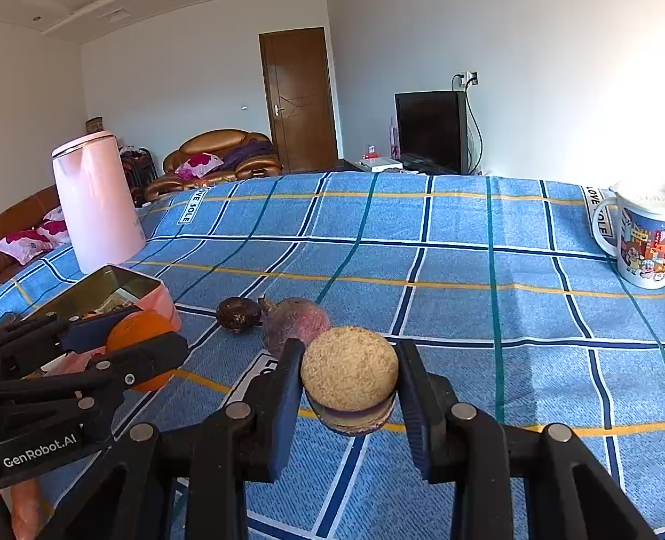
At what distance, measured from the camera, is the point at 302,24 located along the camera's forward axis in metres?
3.487

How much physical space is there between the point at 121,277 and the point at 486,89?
1.674 meters

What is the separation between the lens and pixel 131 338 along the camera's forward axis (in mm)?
145

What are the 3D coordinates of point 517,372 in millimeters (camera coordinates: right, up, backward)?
(119, -68, -182)

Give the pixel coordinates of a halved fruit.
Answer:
(350, 384)

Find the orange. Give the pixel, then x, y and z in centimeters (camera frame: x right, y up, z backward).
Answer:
(143, 331), at (-9.8, -3.2, -14.8)

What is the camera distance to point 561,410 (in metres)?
0.149

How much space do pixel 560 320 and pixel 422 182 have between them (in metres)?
0.257

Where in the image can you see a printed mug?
(648,235)

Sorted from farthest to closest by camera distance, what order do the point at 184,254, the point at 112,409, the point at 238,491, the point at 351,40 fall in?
the point at 351,40, the point at 184,254, the point at 112,409, the point at 238,491

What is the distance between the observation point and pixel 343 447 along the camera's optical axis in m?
0.166

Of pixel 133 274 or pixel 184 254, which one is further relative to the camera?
pixel 184 254

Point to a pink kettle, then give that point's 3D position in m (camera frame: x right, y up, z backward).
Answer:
(95, 203), at (-0.370, 0.100, -0.405)

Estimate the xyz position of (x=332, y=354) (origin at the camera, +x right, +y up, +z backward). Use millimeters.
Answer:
(0, -28, -107)

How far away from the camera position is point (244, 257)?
40.3 centimetres

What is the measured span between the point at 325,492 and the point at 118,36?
16.834 ft

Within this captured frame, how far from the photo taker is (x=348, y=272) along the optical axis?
33.7cm

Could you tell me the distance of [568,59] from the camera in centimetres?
77.9

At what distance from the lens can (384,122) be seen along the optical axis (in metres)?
2.727

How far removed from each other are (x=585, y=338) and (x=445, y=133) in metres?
1.588
